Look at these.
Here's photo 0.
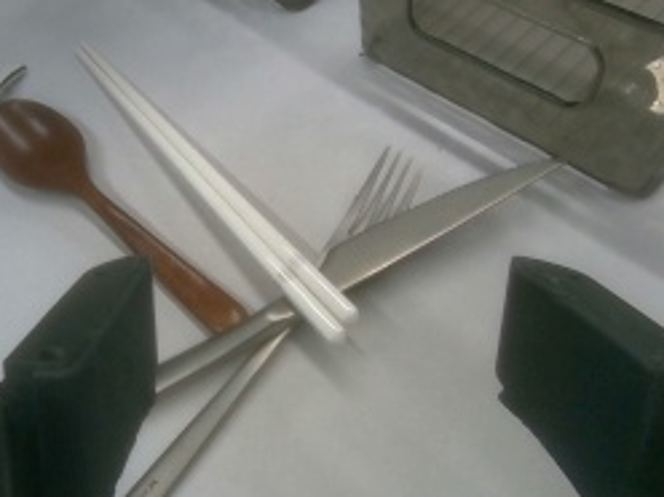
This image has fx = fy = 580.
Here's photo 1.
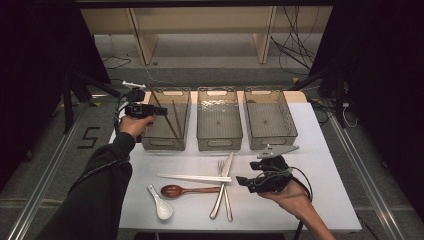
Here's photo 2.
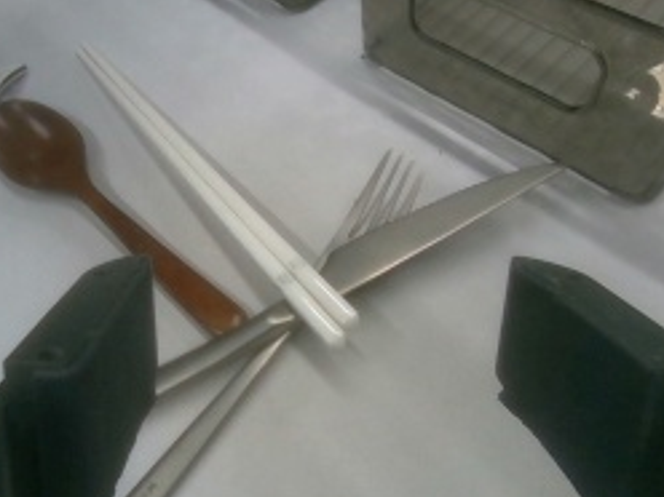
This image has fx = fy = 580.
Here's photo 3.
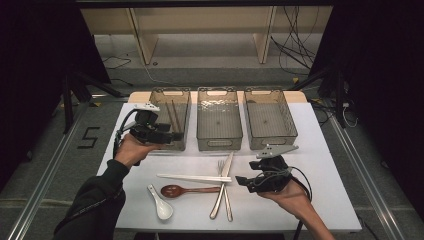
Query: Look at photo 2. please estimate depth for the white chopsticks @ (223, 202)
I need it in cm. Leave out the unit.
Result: 25.3
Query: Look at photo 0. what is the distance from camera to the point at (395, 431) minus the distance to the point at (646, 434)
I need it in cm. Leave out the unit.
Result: 13.1
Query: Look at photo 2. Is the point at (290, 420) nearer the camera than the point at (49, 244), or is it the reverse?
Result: point at (290, 420)
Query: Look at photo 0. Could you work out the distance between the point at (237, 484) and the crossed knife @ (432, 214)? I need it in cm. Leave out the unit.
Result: 12.2
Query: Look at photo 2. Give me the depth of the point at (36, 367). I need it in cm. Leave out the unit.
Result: 6.6
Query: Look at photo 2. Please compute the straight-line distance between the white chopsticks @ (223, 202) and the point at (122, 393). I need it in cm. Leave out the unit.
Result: 17.7
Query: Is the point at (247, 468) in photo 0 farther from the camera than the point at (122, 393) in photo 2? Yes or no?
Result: yes
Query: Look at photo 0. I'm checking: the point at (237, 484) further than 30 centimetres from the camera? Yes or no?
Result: no
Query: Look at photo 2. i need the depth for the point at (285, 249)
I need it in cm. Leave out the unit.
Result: 22.4
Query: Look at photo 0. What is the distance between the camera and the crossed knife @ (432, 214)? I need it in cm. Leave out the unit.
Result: 22.7
